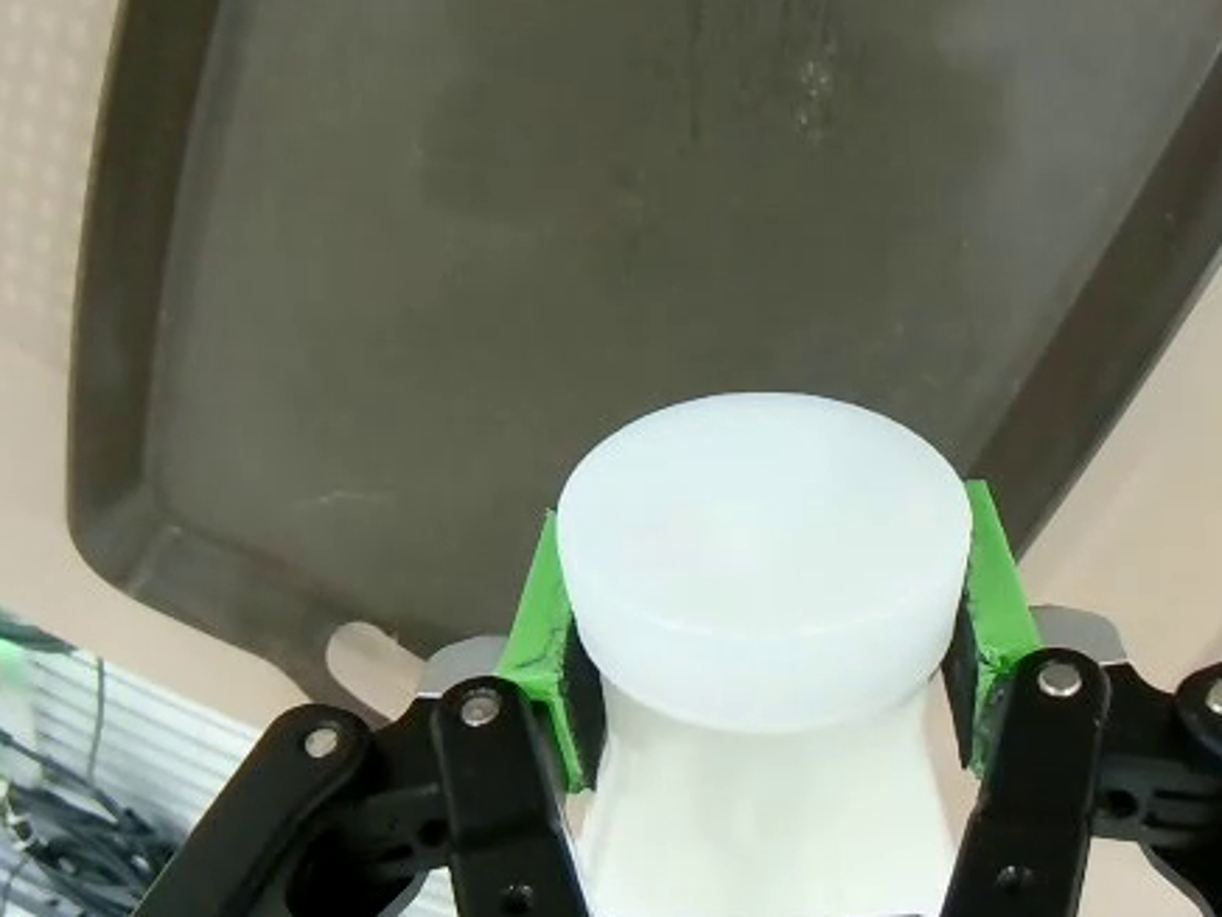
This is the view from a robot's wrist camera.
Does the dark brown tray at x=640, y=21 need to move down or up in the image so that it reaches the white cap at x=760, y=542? down
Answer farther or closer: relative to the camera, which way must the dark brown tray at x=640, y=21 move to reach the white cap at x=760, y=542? closer
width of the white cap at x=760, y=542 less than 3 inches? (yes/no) yes
